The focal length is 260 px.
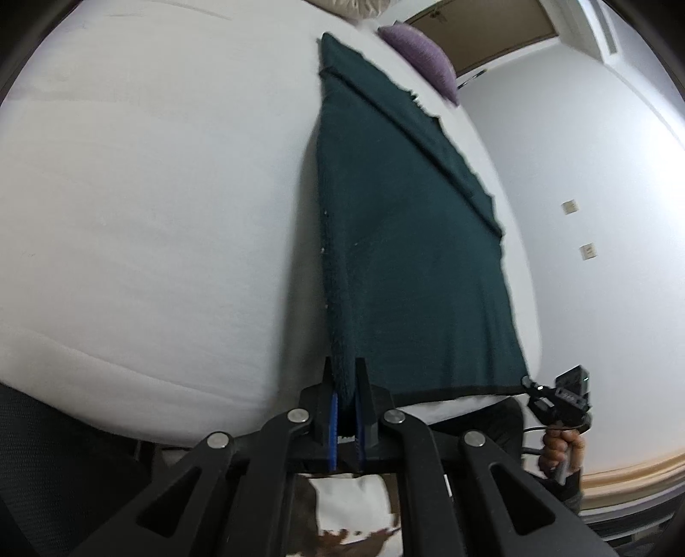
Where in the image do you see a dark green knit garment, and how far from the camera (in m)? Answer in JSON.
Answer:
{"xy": [406, 257], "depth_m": 0.218}

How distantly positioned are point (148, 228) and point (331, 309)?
9.7 centimetres

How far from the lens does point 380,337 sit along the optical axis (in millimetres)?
173

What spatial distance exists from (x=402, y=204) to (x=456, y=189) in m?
0.212

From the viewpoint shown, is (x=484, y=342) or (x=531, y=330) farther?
(x=531, y=330)

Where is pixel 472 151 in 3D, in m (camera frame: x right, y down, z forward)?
(0.410, -0.451, 0.665)

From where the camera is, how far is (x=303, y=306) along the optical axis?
141mm

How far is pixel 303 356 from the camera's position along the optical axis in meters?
0.133

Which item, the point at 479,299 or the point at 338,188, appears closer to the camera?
the point at 338,188

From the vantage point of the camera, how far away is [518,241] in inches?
29.02

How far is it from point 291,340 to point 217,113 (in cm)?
15.2

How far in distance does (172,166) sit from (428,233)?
23.6 centimetres

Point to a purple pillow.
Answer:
(419, 56)

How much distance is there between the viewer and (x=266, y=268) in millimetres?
130

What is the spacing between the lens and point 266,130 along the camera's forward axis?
0.150 meters

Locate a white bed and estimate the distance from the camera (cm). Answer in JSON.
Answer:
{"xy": [150, 193], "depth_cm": 9.3}

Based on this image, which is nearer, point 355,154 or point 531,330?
point 355,154

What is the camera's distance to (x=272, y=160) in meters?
0.149

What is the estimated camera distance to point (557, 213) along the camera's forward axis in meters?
1.201

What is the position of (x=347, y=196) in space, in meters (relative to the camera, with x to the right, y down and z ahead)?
(0.004, -0.073, 0.185)
